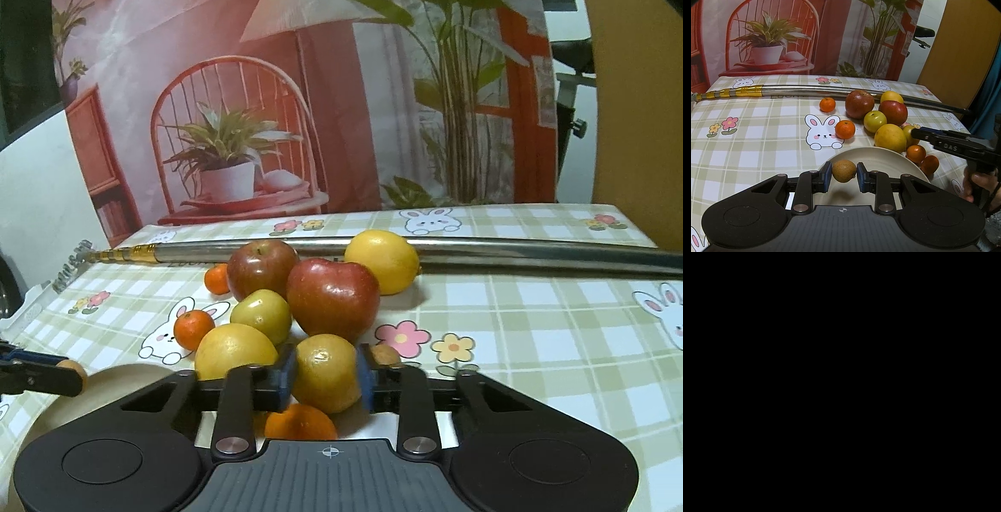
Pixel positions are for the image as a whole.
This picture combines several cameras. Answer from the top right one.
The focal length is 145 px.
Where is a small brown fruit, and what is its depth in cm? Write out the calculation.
Pixel: (844, 171)
Edge pixels: (844, 159), (844, 183)
Size in pixels = 183 - 159 = 24 px
Real size ≈ 2.4 cm
Depth = focal length × real size / size in pixels = 145 × 2.4 / 24 = 14.5 cm
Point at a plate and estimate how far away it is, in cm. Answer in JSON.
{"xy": [877, 155], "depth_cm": 23.4}
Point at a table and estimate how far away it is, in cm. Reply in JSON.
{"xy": [749, 147], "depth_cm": 21.4}
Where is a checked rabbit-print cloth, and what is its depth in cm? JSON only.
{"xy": [739, 124], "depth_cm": 24.4}
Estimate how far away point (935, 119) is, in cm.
40.4
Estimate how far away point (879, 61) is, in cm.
68.6
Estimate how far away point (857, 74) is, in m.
0.72
